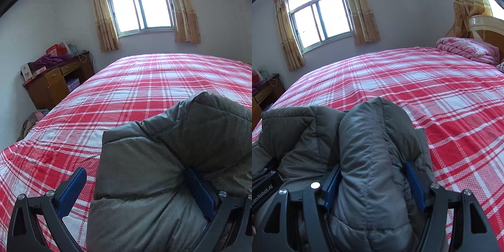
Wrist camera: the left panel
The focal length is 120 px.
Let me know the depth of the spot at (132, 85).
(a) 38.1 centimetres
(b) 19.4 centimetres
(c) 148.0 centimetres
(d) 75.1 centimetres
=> a
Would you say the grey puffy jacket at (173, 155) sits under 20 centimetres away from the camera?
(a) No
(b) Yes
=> b
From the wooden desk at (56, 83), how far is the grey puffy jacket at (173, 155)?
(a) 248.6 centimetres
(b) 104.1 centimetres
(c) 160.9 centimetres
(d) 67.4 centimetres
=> c
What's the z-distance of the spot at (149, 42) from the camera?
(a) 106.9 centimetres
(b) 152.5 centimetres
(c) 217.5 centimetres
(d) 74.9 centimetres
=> b
